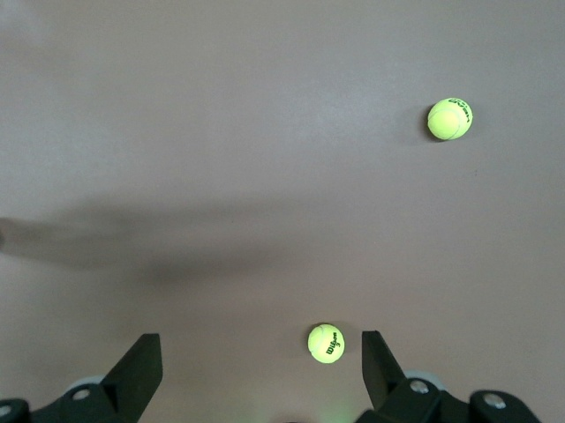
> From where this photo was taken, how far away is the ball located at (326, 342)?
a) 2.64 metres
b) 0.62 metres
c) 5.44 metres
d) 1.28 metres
b
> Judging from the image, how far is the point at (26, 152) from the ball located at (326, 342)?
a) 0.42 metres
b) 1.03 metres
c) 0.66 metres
c
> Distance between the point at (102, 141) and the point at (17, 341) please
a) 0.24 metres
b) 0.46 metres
b
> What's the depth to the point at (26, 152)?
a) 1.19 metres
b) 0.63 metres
b
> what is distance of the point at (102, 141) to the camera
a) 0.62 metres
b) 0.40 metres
a
